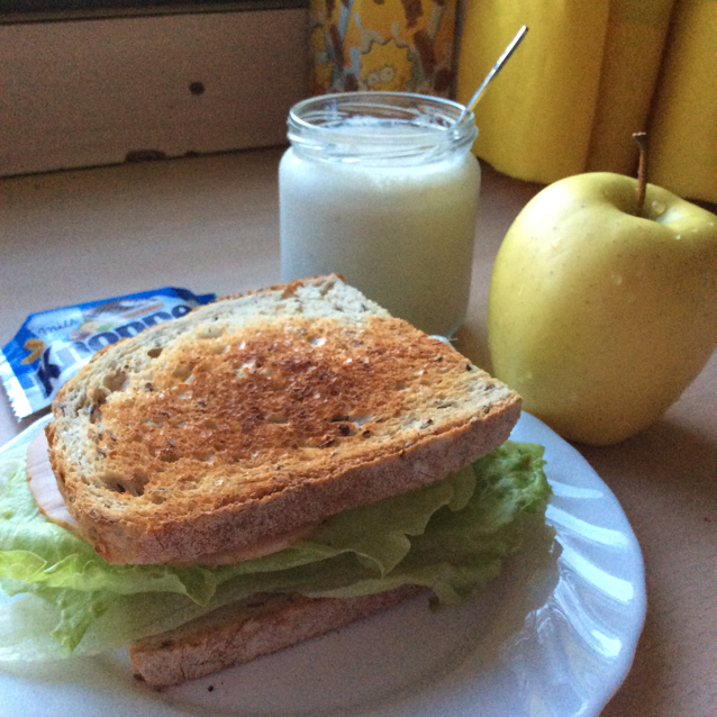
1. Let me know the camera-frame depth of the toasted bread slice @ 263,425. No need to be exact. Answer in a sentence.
From the lens, the toasted bread slice @ 263,425 is about 28 cm away.
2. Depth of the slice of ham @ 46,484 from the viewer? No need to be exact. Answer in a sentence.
The scene depth at the slice of ham @ 46,484 is 28 cm.
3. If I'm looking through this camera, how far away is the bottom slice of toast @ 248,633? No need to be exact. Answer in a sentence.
From the viewpoint of this photo, the bottom slice of toast @ 248,633 is 27 cm away.
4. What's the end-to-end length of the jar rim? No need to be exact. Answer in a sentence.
Measured along its longest side, the jar rim is about 7 cm.
